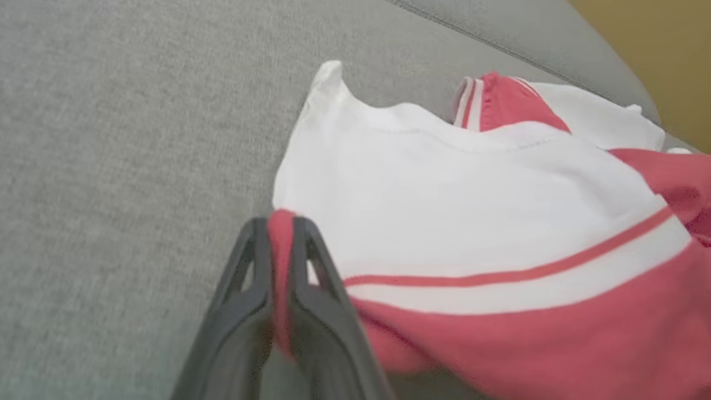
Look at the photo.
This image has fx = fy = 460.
range to the point at 62,231 = 10.9 cm
camera depth of the point at 483,60 = 34.5 cm
depth of the point at 615,244 = 15.7 cm
